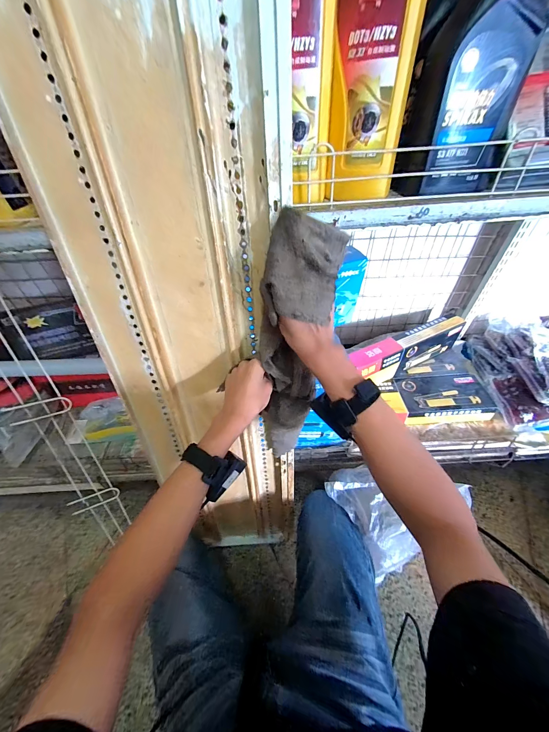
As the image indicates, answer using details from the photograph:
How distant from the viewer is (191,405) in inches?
20.95

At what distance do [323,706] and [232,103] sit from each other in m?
0.799

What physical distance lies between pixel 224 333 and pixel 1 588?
1.050 meters

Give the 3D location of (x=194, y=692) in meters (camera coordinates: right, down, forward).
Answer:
(-0.126, 0.512, 0.433)

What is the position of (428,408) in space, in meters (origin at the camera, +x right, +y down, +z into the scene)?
(0.470, 0.130, 0.842)

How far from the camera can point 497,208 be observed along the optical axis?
38.2cm

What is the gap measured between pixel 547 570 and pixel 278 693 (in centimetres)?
93.2

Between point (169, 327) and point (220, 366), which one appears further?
point (220, 366)

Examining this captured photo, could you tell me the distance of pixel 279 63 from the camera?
27.6 cm

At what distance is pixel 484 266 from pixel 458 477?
2.398 feet

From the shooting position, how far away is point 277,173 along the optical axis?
0.325 m

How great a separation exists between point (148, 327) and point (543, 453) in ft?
3.676

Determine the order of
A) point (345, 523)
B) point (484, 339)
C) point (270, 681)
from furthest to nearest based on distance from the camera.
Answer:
point (484, 339), point (345, 523), point (270, 681)

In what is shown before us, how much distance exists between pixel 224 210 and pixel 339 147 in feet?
0.569

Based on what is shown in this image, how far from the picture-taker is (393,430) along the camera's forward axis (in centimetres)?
33.5

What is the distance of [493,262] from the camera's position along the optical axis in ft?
2.721

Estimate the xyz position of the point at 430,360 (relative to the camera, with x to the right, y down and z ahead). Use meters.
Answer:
(0.556, -0.019, 0.984)

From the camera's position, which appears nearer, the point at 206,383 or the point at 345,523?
the point at 206,383

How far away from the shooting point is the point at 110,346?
0.472 meters

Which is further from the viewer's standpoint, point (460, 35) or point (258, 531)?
point (258, 531)

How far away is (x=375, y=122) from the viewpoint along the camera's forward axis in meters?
0.335

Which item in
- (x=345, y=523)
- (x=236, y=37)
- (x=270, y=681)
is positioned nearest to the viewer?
(x=236, y=37)

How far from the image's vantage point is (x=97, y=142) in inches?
12.48
